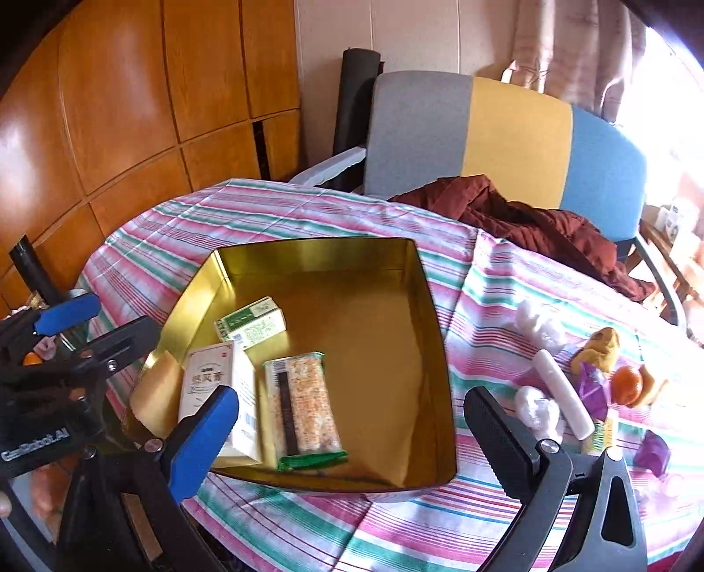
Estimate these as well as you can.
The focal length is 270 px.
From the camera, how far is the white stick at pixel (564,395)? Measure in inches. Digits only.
7
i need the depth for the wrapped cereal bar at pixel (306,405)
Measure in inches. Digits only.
8
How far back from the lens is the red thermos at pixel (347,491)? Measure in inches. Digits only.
not visible
